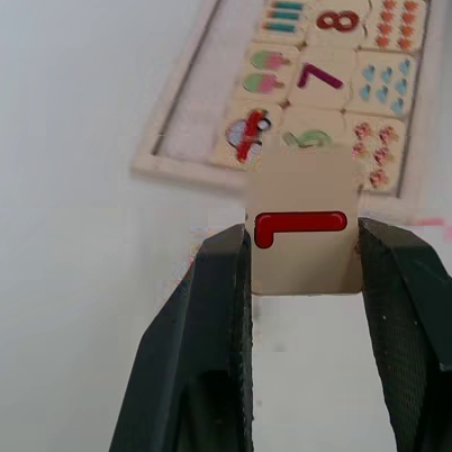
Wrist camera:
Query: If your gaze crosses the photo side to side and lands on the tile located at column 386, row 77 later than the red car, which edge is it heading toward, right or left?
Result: Right
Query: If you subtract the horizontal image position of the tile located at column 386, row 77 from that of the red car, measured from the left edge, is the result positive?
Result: No
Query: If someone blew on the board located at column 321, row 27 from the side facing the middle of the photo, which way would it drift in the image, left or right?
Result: Right
